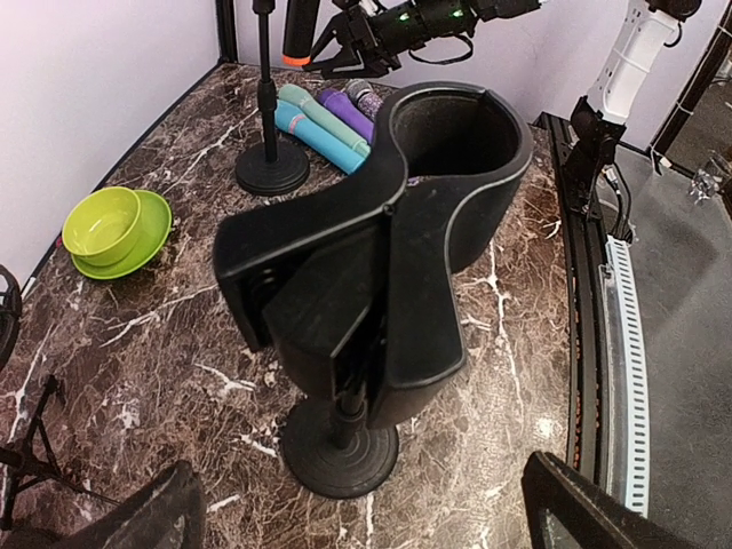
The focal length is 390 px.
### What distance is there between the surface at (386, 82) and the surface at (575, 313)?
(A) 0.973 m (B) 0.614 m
B

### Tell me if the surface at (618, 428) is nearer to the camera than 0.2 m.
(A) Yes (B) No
B

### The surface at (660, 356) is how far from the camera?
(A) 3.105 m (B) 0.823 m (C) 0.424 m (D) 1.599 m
C

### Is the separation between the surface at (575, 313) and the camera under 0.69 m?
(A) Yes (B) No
A

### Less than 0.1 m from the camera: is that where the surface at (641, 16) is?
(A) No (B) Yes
A

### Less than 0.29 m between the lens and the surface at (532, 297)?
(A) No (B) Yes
A

